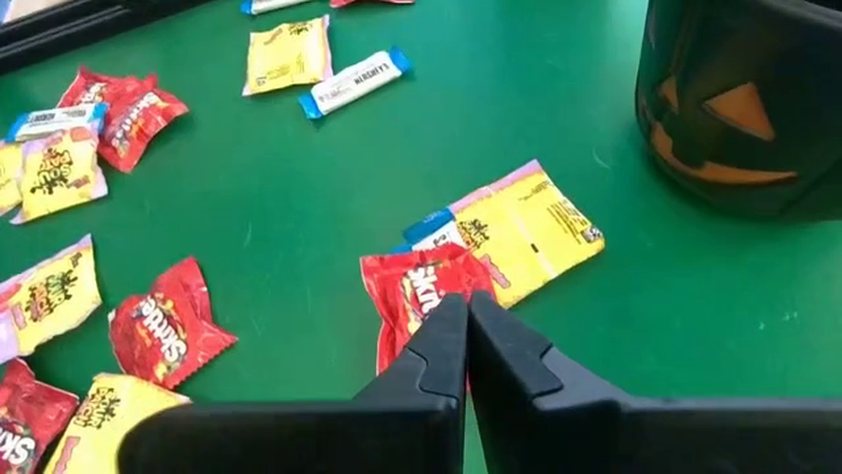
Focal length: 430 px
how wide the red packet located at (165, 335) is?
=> 6.7 cm
